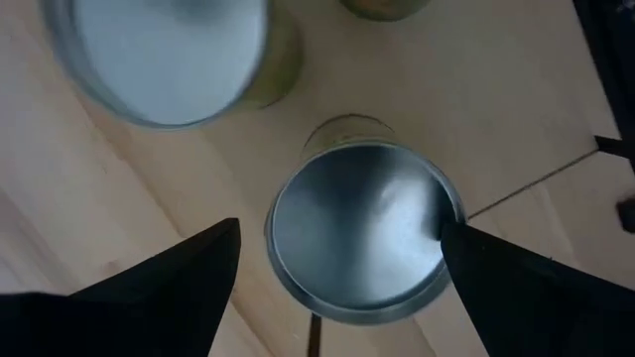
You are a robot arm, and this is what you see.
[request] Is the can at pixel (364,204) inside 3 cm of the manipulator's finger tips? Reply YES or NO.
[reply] YES
